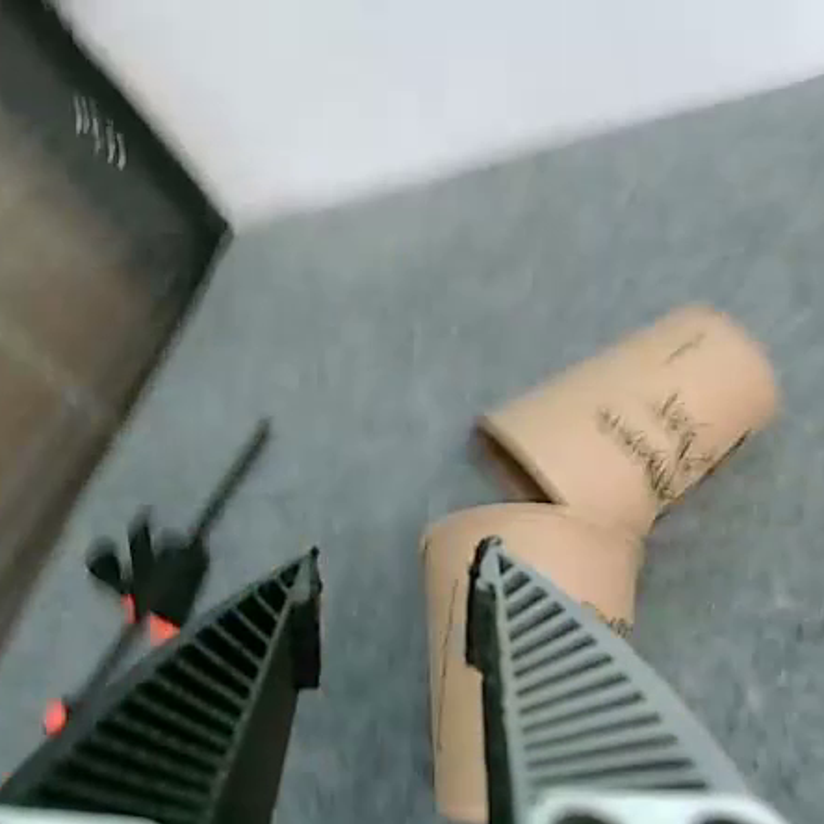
Looking at the paper cup at 615,437, how wide is it? A rough figure will do. Write numbers in words.
fifty-five millimetres
